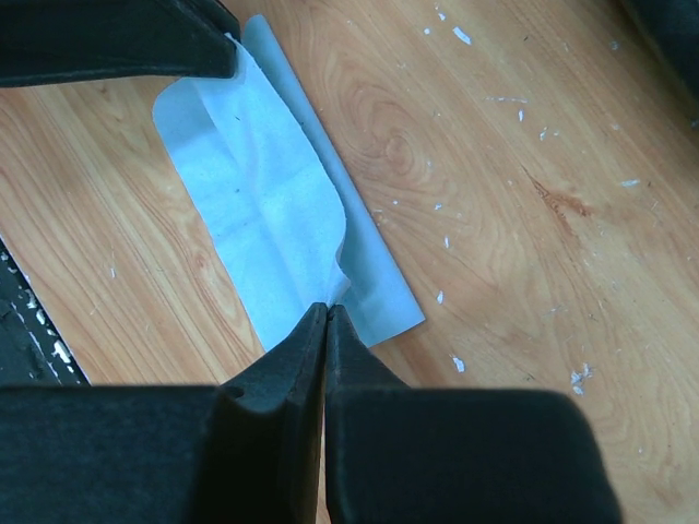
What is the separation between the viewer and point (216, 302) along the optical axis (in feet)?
0.578

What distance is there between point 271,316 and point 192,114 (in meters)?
0.091

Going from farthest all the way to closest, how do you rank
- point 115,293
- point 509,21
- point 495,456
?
1. point 115,293
2. point 509,21
3. point 495,456

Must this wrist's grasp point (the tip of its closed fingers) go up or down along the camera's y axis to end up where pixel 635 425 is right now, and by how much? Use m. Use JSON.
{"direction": "down", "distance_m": 0.040}

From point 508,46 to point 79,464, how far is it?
0.179 metres

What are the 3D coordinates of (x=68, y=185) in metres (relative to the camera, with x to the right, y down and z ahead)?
(-0.124, -0.033, 0.187)

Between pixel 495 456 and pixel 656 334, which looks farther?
pixel 656 334

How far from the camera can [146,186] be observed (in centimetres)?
18.1

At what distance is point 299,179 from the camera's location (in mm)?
165

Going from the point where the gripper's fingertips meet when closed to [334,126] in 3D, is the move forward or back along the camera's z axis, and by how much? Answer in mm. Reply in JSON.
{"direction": "forward", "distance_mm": 20}

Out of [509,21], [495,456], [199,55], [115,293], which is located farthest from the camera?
[115,293]

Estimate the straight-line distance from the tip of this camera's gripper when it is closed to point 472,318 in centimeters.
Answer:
5.5

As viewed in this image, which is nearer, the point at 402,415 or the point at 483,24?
the point at 402,415

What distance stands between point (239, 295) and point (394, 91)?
10.2cm

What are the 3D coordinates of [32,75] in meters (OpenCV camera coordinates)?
(-0.094, -0.055, 0.126)

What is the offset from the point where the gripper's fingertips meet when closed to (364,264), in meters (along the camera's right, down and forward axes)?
(0.013, -0.017, 0.015)

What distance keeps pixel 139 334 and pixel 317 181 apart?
10.1 cm

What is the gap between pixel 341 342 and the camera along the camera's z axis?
105 mm

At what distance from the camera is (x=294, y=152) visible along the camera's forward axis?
0.164 metres

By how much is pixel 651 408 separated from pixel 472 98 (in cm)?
13.1

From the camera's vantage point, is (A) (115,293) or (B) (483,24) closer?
(B) (483,24)

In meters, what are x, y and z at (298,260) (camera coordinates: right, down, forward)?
(-0.018, 0.000, 0.164)

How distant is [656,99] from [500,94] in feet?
0.178

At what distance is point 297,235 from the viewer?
0.164m

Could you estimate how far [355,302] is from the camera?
16.4 centimetres

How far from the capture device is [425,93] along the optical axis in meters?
0.164

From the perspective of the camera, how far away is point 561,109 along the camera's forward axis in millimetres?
156
